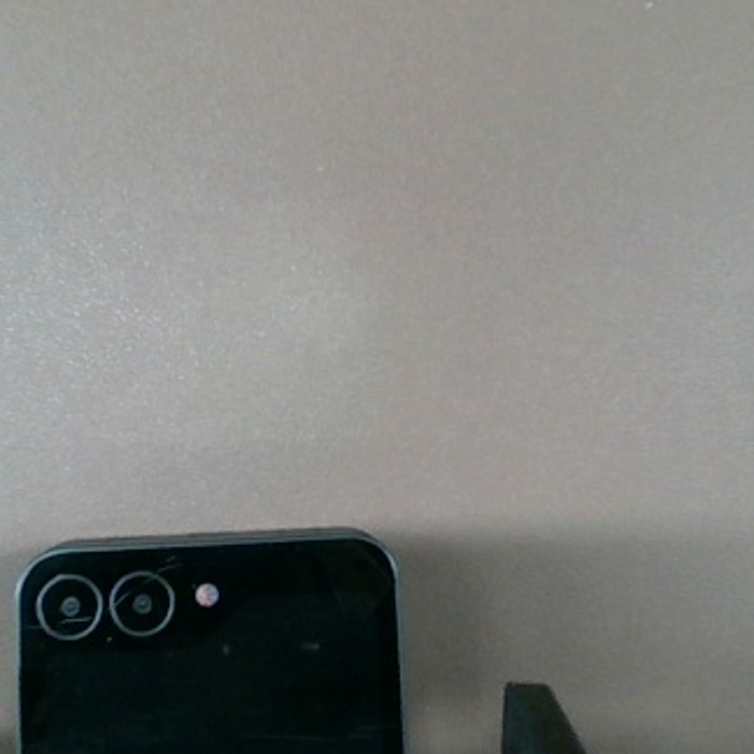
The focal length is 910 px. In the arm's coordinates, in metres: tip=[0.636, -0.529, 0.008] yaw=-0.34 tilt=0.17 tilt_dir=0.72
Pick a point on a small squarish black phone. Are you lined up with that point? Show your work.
Small squarish black phone: pixel (217, 722)
Going straight down, the gripper lands at: (239, 702)
Offset right in the image ~ -0.005 m
Offset up in the image ~ -0.002 m
Image right, in the arm's axes = (cos(yaw), sin(yaw)) = (cos(-0.34), sin(-0.34)) = (0.943, -0.333)
Image up, in the arm's axes = (-sin(yaw), cos(yaw)) = (0.333, 0.943)
Move = offset right * image right + offset up * image up = -0.005 * (0.943, -0.333) + (-0.002) * (0.333, 0.943) = (-0.005, 0.000) m
Target = tip + move = (0.636, -0.529) + (-0.005, 0.000) = (0.631, -0.529) m
Distance to move = sqrt((-0.005)**2 + 0.000**2) = 0.005 m
Lined up (within 0.02 m)? 0.005 < 0.02, so yes
